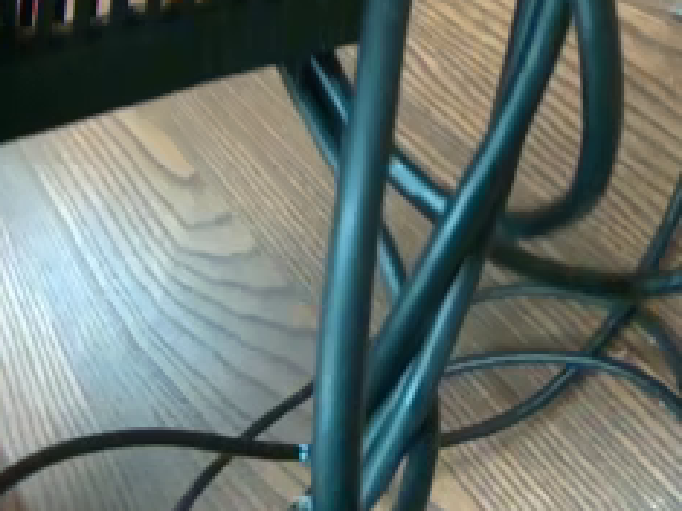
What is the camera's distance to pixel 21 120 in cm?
12.2

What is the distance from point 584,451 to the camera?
28.8 centimetres

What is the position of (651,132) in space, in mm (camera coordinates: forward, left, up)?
(305, -102, 41)

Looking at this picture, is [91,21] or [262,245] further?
[262,245]

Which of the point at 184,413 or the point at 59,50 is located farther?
the point at 184,413

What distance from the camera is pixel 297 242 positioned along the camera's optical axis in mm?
403

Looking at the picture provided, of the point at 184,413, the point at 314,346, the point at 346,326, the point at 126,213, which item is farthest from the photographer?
the point at 126,213

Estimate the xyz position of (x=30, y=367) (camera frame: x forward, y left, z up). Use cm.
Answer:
(51.2, 16.6, -5.9)

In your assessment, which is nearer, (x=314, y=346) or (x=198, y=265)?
(x=314, y=346)

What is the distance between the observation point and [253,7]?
0.132 meters

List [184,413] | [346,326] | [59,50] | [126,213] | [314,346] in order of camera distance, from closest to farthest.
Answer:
[346,326], [59,50], [314,346], [184,413], [126,213]

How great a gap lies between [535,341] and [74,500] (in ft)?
0.825

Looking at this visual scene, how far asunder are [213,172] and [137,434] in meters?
0.127

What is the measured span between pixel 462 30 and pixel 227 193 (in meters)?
0.137

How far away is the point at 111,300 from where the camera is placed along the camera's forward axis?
1.580ft

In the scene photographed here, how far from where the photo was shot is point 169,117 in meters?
0.498

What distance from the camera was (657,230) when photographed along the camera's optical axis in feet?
0.961

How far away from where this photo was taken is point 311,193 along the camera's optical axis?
0.405 m

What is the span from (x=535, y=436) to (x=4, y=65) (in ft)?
0.740

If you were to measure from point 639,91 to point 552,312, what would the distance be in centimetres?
8.0

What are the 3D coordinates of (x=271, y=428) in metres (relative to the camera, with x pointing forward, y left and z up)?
(0.378, 0.027, -0.068)

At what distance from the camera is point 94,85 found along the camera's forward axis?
126 mm

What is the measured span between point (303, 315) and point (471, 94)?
112 millimetres
